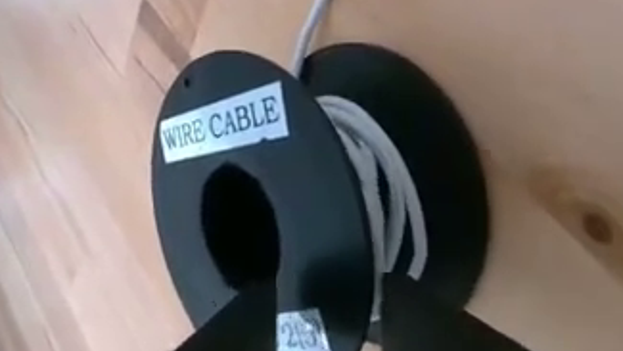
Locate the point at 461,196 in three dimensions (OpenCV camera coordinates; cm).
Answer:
(2.7, 0.4, 11.5)

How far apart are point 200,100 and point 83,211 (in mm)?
175

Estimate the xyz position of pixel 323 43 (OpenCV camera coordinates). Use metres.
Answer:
(0.002, -0.029, 0.139)

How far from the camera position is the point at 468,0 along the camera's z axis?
0.111 meters

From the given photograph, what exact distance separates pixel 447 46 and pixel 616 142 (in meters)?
0.034

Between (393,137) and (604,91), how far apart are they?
0.129 feet

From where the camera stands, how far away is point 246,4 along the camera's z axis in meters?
0.157

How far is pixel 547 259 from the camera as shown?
108mm

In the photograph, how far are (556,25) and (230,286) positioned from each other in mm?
73

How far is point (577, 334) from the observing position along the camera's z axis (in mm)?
107

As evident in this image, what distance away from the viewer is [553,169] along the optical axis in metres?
0.104

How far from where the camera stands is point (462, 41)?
4.45 inches

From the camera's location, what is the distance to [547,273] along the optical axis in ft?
0.357

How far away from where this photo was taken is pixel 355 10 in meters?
0.130

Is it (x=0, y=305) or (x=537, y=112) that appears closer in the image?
(x=537, y=112)

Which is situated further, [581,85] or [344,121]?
[344,121]

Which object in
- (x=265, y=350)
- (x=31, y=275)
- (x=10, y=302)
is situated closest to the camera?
(x=265, y=350)

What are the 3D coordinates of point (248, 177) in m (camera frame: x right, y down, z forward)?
(-0.012, 0.000, 0.112)

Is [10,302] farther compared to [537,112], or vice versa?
[10,302]

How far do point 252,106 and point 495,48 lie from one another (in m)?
0.043

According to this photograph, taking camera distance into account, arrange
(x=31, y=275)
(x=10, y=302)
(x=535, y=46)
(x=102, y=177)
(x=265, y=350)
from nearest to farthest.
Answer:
(x=265, y=350) → (x=535, y=46) → (x=102, y=177) → (x=31, y=275) → (x=10, y=302)

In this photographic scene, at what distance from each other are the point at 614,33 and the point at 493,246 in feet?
0.137

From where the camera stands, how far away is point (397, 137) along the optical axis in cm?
12.3
